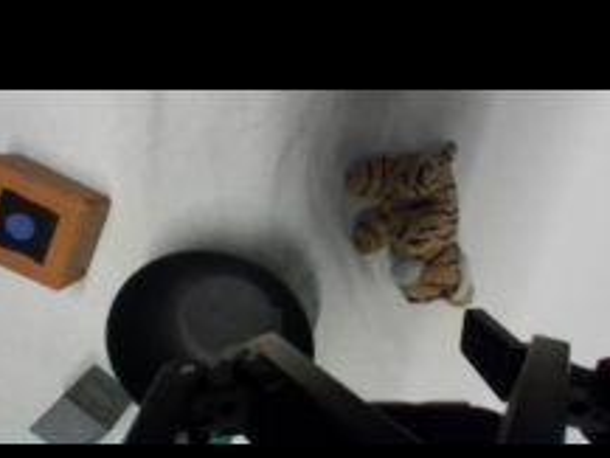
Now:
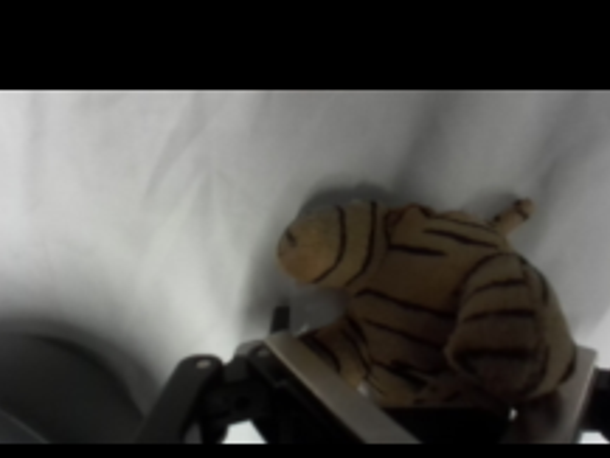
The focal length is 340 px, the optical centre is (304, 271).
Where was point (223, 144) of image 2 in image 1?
[314, 139]
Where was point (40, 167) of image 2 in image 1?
[222, 164]
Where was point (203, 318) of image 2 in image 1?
[310, 230]
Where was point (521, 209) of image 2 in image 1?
[455, 149]
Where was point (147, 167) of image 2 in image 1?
[277, 156]
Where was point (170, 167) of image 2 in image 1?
[289, 154]
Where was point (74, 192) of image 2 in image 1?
[240, 174]
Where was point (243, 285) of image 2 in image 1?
[329, 208]
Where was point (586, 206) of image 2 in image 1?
[483, 144]
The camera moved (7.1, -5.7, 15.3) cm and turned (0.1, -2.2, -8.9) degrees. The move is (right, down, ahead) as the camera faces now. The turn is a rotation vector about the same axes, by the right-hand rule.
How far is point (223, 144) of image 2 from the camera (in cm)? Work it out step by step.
Match in image 1: (314, 139)
Lens distortion: small
Corrected for the turn = (314, 139) rotated by (-0.1, 2.2, 8.9) degrees = (347, 143)
Shift in x = 347 - 223 = 124 px
Pixels from centre = 347 - 304 = 43 px
Depth = (focal length × move right - pixels from centre × move ahead) / shift = (340 × 7.1 - 43 × 15.3) / 124 = (2414 - 657.9) / 124 = 1756.1 / 124 = 14.2 cm
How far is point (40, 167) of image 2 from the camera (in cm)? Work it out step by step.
Match in image 1: (222, 164)
Lens distortion: small
Corrected for the turn = (222, 164) rotated by (-0.1, 2.2, 8.9) degrees = (253, 155)
Shift in x = 253 - 40 = 213 px
Pixels from centre = 253 - 304 = -51 px
Depth = (focal length × move right - pixels from centre × move ahead) / shift = (340 × 7.1 - (-51) × 15.3) / 213 = (2414 - (-780.3)) / 213 = 3194.3 / 213 = 15.0 cm
